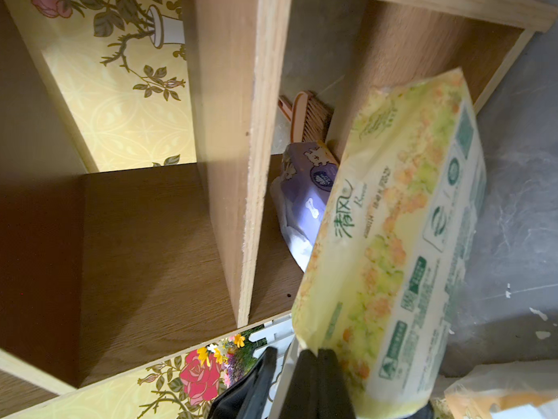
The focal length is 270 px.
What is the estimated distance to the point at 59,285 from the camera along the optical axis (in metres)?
0.271

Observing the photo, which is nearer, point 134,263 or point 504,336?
point 504,336

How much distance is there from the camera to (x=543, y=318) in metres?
0.166

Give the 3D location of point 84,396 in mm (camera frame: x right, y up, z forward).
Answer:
(-434, -394, 679)

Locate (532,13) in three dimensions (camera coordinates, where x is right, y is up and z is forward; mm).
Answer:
(136, 99, 130)

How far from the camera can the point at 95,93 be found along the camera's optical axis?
1.827 feet

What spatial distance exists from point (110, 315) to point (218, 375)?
53.4cm

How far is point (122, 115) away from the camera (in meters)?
0.607

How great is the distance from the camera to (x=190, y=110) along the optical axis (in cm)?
63.7

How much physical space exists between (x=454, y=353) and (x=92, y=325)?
355mm

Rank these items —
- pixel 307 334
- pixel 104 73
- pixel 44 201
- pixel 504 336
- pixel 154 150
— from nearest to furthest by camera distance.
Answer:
pixel 307 334 < pixel 504 336 < pixel 44 201 < pixel 104 73 < pixel 154 150

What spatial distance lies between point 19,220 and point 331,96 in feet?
1.089

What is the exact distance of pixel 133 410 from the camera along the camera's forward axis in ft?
2.232

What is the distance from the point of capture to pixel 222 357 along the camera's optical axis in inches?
24.47

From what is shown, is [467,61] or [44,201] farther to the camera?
[44,201]

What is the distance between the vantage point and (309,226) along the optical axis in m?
0.298

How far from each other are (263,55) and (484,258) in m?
0.214
